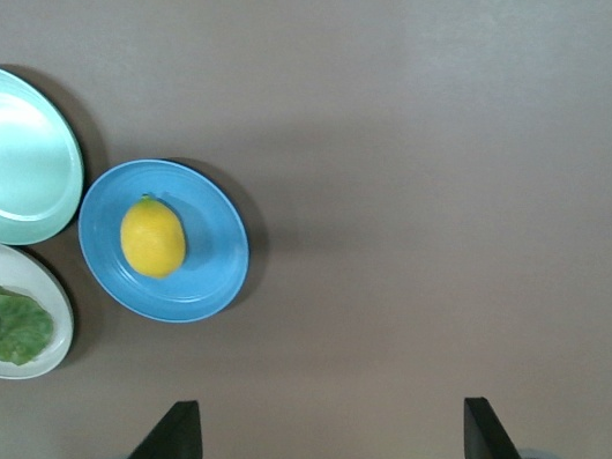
When listing objects in order starting from the image's left edge, does the lemon @ (150, 234) come before or after the gripper? before
Pushing it away from the image centre, which direction does the blue plate @ (210, 278) go: left or right? left
